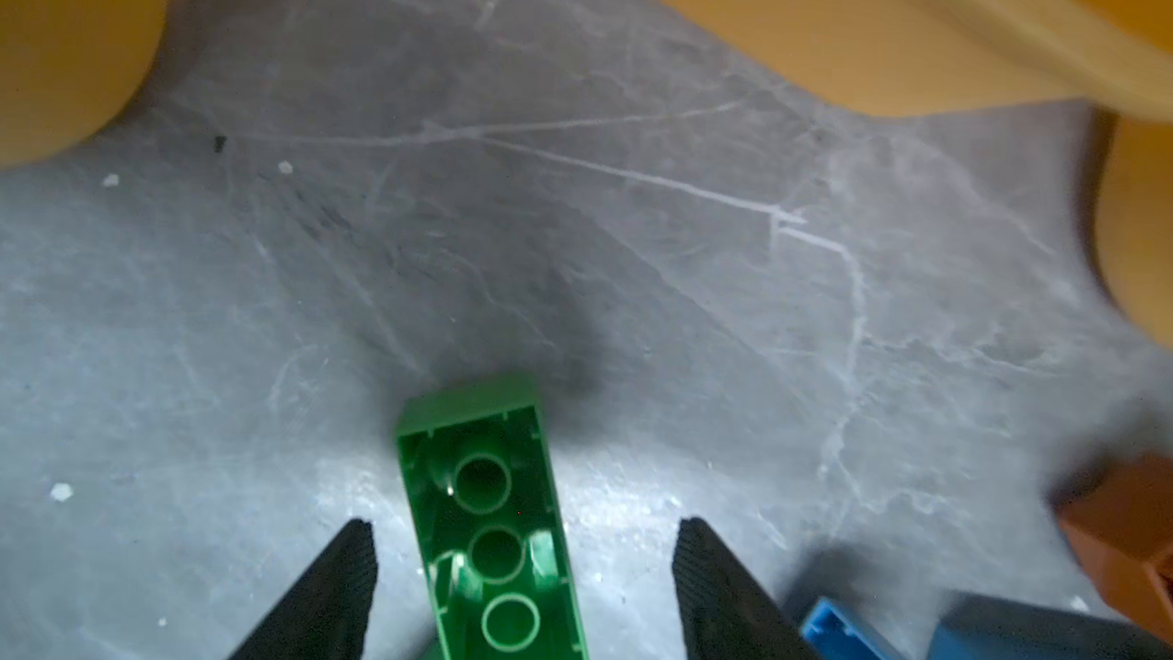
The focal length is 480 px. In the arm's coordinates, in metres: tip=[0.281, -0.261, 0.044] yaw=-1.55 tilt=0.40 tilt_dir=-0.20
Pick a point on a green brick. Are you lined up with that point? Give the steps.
Green brick: at (495, 547)
Going straight down, the gripper lands at: (520, 505)
Offset right in the image: about -0.006 m
Offset up in the image: about -0.009 m
Image right, in the arm's axes = (cos(yaw), sin(yaw)) = (cos(-1.55), sin(-1.55)) = (0.021, -1.000)
Image up, in the arm's axes = (-sin(yaw), cos(yaw)) = (1.000, 0.021)
Move = offset right * image right + offset up * image up = -0.006 * (0.021, -1.000) + (-0.009) * (1.000, 0.021) = (-0.009, 0.006) m
Target = tip + move = (0.281, -0.261) + (-0.009, 0.006) = (0.272, -0.255) m
Distance to move = sqrt((-0.009)^2 + 0.006^2) = 0.011 m
Lined up (within 0.02 m)? 0.011 < 0.02, so yes
